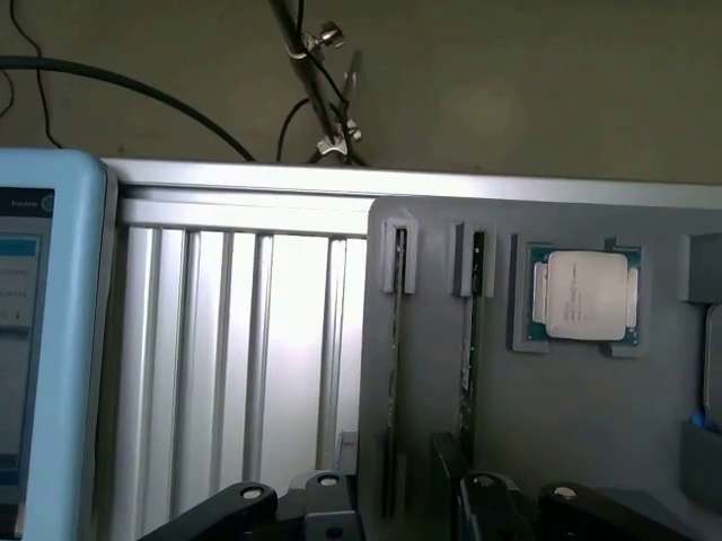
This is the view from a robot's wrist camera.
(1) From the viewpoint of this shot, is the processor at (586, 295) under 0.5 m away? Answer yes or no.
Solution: Yes.
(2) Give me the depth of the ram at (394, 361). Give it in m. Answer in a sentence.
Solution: From where the picture was taken, the ram at (394, 361) is about 0.210 m away.
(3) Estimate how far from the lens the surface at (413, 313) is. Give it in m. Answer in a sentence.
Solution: Seen from the camera, the surface at (413, 313) lies at a depth of 0.226 m.
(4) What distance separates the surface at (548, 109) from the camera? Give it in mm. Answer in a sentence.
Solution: The range from the camera to the surface at (548, 109) is 1064 mm.
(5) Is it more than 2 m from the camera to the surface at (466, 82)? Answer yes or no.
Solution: No.
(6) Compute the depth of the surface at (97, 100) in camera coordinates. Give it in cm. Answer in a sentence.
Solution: The range from the camera to the surface at (97, 100) is 110.4 cm.
